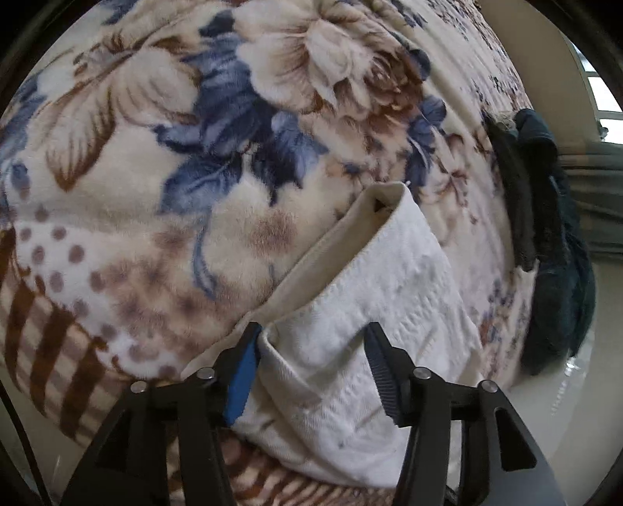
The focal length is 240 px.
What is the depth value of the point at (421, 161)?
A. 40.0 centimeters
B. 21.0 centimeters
B
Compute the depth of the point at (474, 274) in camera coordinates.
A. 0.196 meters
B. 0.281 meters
B
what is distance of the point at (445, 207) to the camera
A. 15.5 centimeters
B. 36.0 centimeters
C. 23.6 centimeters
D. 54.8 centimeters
C
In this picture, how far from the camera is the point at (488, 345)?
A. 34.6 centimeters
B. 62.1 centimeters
A
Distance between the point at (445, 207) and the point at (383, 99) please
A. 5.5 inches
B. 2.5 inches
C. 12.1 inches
A
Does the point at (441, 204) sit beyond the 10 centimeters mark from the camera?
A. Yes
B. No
A
